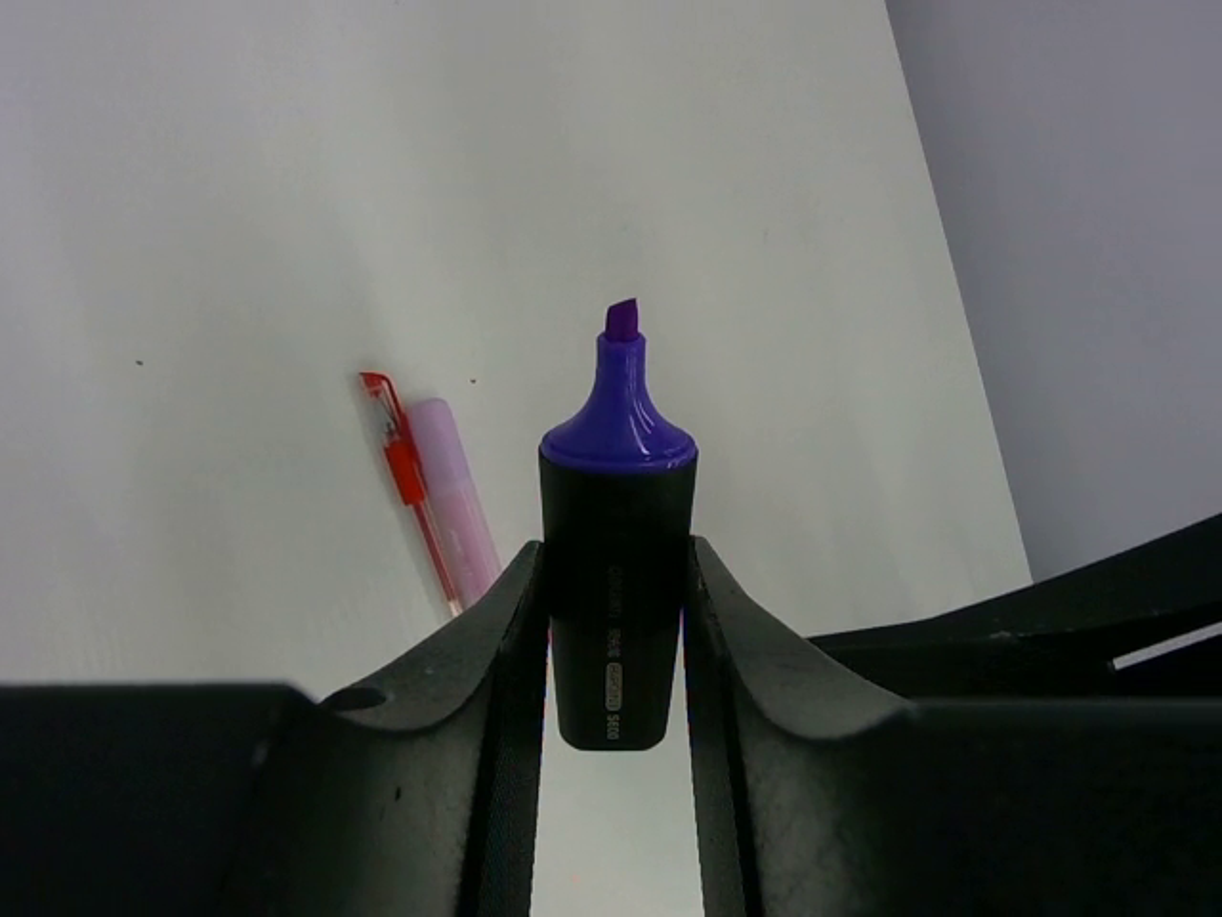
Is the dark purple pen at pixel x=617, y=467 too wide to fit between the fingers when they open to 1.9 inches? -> No
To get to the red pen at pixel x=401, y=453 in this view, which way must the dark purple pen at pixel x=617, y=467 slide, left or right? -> Left
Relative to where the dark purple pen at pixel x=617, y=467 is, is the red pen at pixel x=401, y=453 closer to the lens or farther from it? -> Farther
